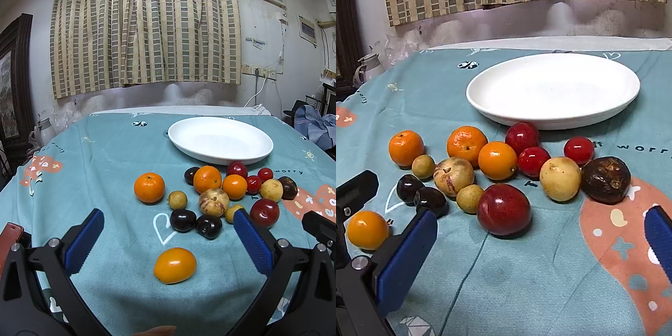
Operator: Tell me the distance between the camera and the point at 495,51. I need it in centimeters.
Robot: 61.2
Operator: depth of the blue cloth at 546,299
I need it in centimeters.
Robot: 14.7
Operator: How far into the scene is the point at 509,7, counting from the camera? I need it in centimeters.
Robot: 102.4
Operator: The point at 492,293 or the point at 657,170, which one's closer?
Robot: point at 492,293
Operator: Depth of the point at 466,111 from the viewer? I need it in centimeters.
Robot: 37.3
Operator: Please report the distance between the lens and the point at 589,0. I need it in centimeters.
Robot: 88.4
